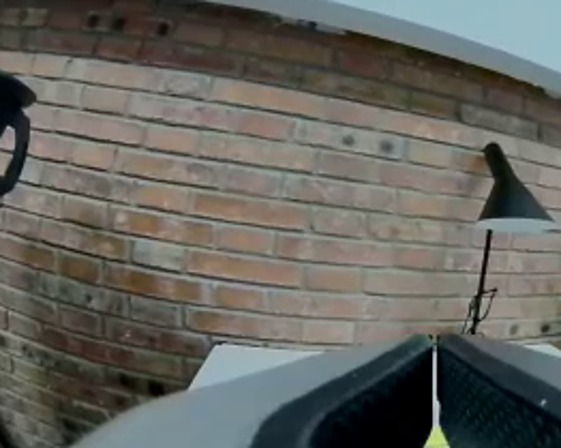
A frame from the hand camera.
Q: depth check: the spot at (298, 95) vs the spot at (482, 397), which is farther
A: The spot at (298, 95)
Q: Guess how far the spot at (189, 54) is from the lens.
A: About 0.698 metres
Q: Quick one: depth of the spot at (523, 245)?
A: About 0.646 metres
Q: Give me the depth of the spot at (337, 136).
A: About 0.675 metres
